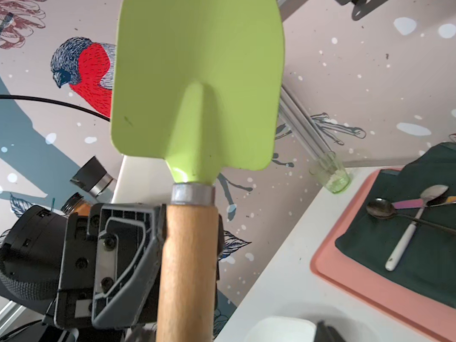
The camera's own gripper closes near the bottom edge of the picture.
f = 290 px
What about the green shovel, within 20 centimeters of the jaw tips?
yes
